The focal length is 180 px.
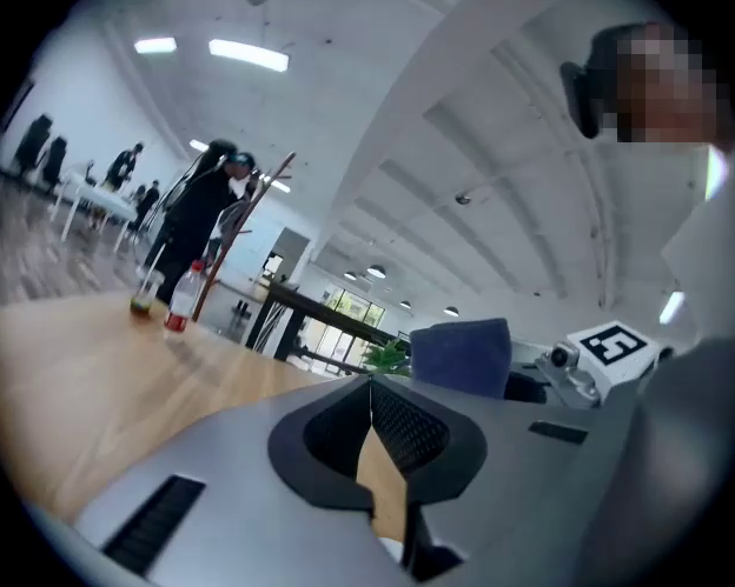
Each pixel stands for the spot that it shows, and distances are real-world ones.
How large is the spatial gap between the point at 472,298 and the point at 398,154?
18.518ft

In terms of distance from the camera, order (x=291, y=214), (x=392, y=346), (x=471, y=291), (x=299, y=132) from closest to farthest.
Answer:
(x=392, y=346) < (x=299, y=132) < (x=291, y=214) < (x=471, y=291)

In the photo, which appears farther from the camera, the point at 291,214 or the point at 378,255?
the point at 378,255

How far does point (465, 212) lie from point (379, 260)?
3750 mm

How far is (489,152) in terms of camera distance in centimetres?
177.6

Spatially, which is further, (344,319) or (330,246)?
(330,246)

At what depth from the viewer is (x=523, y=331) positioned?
4681mm

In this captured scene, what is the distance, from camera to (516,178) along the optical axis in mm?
1864

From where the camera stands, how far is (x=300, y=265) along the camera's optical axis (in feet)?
17.13

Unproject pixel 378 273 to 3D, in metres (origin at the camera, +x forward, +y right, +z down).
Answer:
(4.701, 0.297, -0.535)

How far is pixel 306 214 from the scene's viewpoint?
5121 mm

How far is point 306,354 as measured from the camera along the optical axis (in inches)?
32.78

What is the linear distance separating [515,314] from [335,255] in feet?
22.31

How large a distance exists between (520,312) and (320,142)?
290.30 inches

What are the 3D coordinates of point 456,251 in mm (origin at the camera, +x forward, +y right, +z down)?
(4689, 2538, -1207)

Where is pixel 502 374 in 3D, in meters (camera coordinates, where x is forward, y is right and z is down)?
(0.099, 0.092, 0.057)

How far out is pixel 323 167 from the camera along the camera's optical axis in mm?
3684

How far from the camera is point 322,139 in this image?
2.84 meters

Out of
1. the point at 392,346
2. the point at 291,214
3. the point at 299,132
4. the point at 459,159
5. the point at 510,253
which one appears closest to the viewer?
the point at 392,346

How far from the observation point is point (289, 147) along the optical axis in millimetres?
3287

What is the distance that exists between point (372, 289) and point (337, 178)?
434.4 centimetres

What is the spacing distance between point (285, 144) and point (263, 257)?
3032 millimetres

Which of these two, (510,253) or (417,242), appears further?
(417,242)
